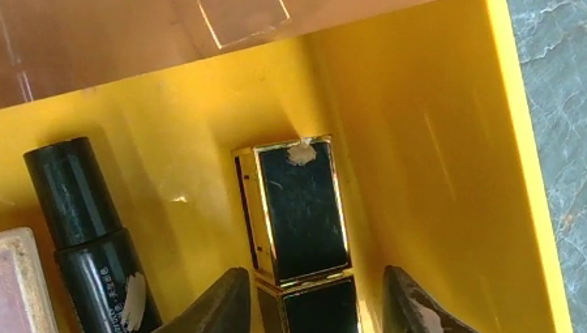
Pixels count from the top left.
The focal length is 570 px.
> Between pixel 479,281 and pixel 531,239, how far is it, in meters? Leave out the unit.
0.024
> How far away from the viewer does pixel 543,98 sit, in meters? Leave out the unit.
0.328
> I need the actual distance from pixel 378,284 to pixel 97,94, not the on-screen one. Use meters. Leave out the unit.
0.098
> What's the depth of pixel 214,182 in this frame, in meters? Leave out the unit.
0.159
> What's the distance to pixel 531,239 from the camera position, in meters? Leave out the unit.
0.114
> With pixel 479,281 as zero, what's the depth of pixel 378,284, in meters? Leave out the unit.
0.041
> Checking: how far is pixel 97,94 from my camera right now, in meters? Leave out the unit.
0.149
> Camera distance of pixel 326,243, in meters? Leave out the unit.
0.149
